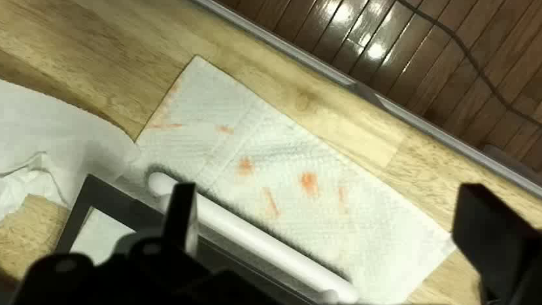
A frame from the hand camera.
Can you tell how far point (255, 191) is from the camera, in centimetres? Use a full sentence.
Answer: From the viewpoint of this photo, point (255, 191) is 41.0 centimetres away.
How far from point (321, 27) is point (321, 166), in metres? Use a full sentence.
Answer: The distance separating point (321, 166) and point (321, 27) is roughly 0.955 metres.
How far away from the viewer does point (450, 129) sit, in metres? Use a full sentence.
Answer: The camera sees point (450, 129) at a depth of 1.340 metres.
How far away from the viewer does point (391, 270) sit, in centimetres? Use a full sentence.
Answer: From where the picture was taken, point (391, 270) is about 42.5 centimetres away.
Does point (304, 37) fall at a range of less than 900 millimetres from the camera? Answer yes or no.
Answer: no
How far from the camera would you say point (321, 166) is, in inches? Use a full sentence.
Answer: Measured from the camera, point (321, 166) is 15.7 inches away.
